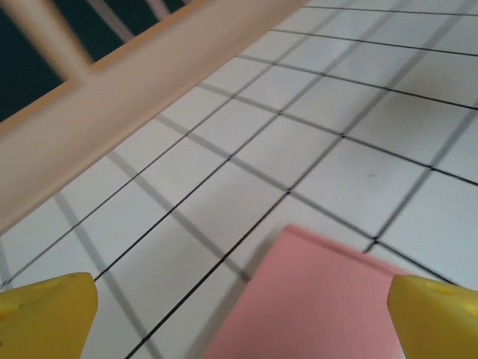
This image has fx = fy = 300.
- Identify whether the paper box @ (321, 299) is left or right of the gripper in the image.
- right
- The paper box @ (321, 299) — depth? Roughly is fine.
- 208 millimeters
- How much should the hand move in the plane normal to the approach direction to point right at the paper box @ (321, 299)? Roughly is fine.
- 58 millimeters to the right, then 95 millimeters down
